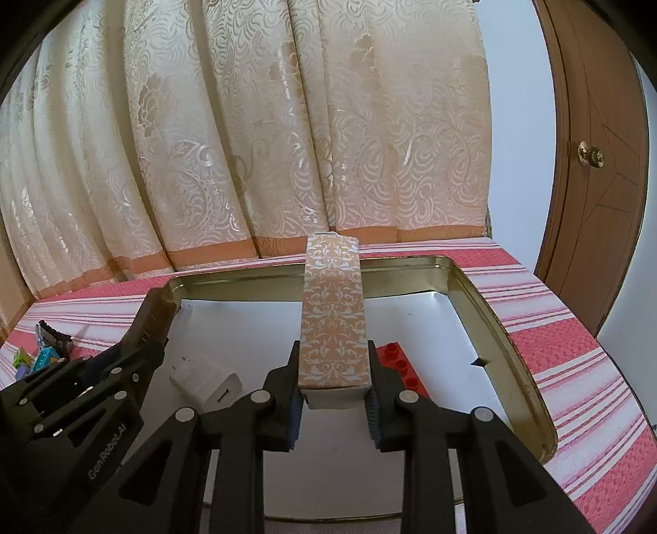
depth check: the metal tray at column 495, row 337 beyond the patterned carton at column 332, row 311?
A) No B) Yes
B) Yes
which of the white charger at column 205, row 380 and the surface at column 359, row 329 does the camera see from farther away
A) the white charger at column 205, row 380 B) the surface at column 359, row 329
A) the white charger at column 205, row 380
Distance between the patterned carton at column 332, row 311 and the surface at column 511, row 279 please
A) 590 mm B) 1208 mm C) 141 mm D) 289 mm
D) 289 mm
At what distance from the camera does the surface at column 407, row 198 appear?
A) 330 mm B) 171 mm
A) 330 mm
